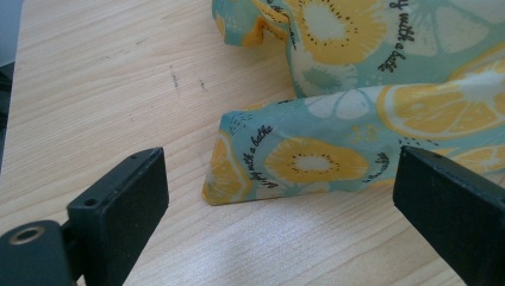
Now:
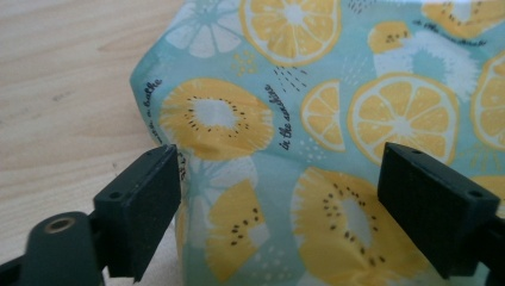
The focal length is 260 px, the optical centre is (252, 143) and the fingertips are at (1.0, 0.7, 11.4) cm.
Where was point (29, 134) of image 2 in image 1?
[123, 60]
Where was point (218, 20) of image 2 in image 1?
out of view
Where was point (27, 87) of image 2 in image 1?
[123, 41]
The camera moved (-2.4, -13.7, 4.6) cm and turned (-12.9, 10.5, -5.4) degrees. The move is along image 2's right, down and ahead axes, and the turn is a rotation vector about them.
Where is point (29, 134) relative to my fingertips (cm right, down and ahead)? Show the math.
In image 1: (123, 60)
Lens distortion: small
With the camera's turn undone = (123, 60) rotated by (12.9, -10.5, 5.4) degrees = (50, -45)
Disparity in y = -45 - 134 = -179 px
Pixels from centre = -45 - 143 = -188 px
Depth = (focal length · move down - pixels from centre · move ahead) / disparity = (260 · (-13.7) - (-188) · 4.6) / (-179) = (-3562 - (-864.8)) / (-179) = -2697.2 / (-179) = 15.1 cm
Right of the camera ≈ -13.2 cm
Down from the camera ≈ -0.5 cm
From the fingertips = (right, down, depth) - fingertips = (-13.2, -0.5, 15.1) - (1.0, 0.7, 11.4) = (-14.2, -1.2, 3.7) cm
Between the fingers? no
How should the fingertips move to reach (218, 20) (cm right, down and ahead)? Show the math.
In image 1: out of view, so can't triangulate
Depth ≈ 11.3 cm
Right of the camera = (x - centre x) · depth / focal length = (218 - 252) · 11.3 / 260 = -1.5 cm
Down from the camera = (y - centre y) · depth / focal length = (20 - 143) · 11.3 / 260 = -5.3 cm
From the fingertips = (right, down, depth) - fingertips = (-1.5, -5.3, 11.3) - (1.0, 0.7, 11.4) = (-2.5, -6.0, -0.1) cm
Between the fingers? no
